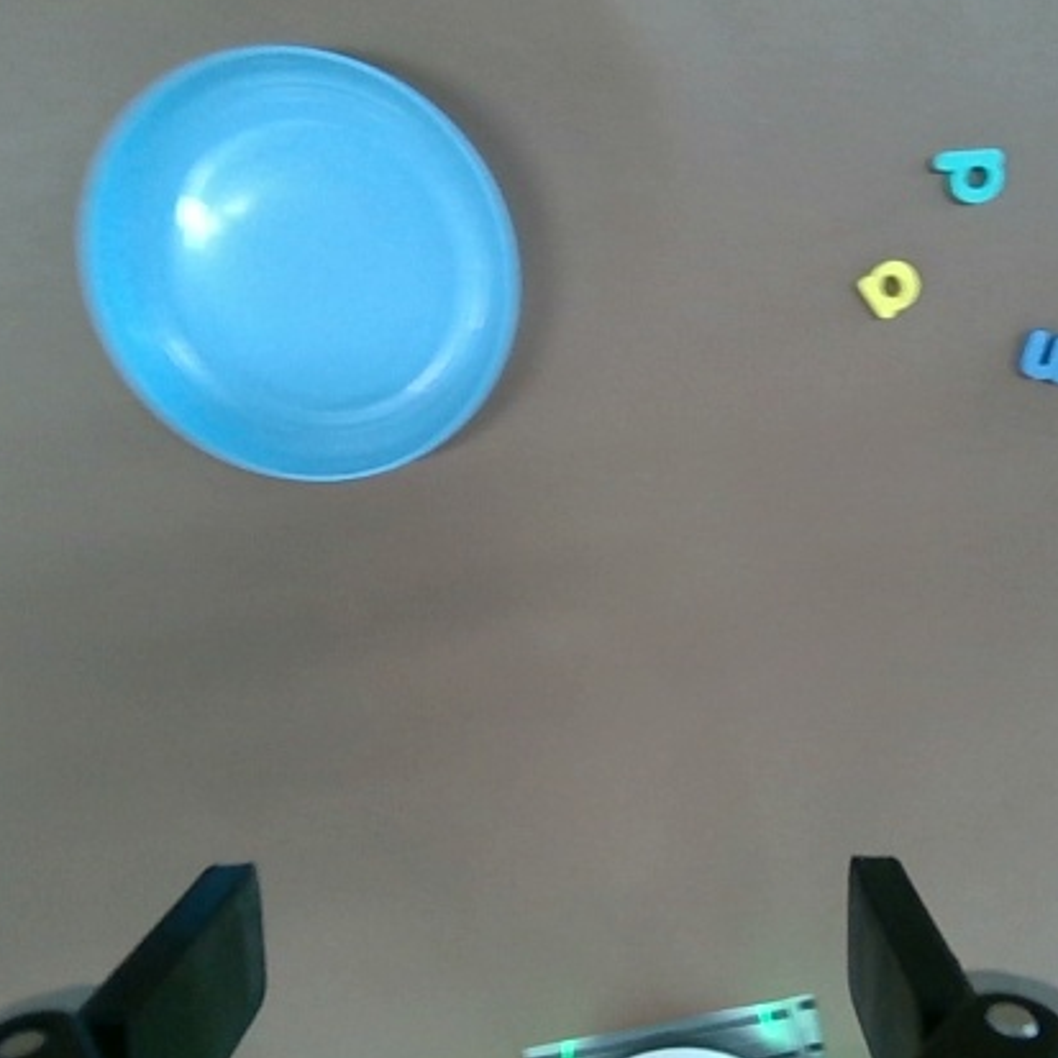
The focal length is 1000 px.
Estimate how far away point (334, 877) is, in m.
0.600
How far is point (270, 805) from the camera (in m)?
0.582
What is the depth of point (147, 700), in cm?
55.6
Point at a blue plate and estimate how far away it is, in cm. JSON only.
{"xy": [298, 249], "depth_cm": 47.2}
